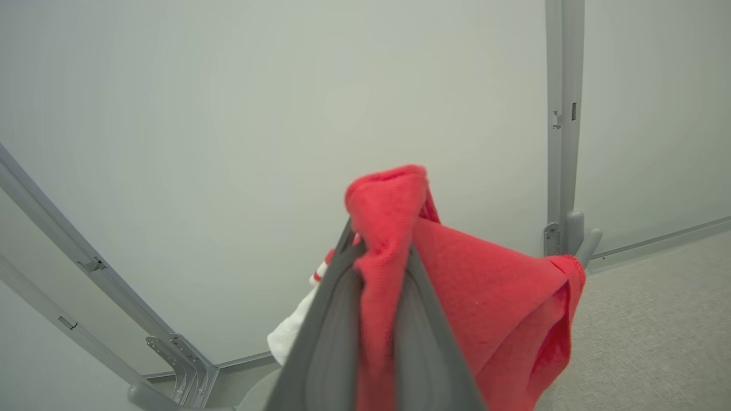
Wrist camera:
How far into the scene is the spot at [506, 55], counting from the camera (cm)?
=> ~45.9 centimeters
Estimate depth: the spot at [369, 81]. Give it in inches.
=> ~18.2 inches
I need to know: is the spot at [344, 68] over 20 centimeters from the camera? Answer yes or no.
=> yes
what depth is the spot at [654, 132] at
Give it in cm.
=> ~54.7 centimeters
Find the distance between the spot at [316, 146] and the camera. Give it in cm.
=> ~50.6 centimeters
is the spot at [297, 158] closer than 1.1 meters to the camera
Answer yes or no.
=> yes
